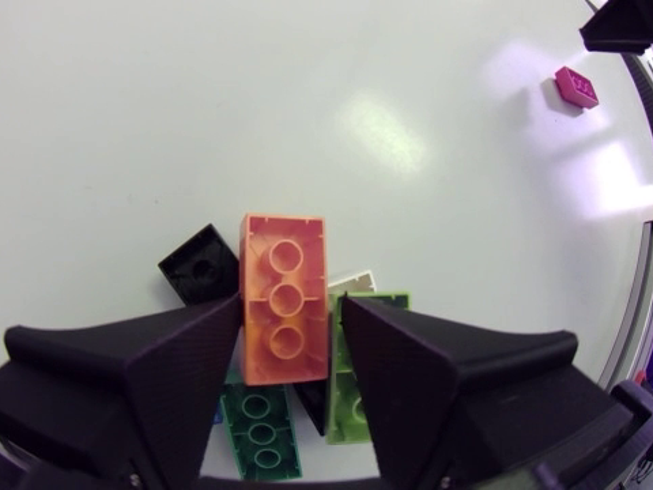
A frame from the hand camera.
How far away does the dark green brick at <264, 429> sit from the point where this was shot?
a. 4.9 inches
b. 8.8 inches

a

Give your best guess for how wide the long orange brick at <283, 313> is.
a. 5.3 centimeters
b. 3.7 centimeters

b

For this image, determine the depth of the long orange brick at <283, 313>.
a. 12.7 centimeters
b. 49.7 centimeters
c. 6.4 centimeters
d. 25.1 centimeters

a

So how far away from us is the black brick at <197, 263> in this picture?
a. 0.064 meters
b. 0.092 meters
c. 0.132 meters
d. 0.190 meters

c

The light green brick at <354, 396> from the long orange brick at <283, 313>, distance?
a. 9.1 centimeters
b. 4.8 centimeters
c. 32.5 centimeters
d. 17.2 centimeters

b

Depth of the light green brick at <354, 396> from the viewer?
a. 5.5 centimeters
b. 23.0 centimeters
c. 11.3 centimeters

c

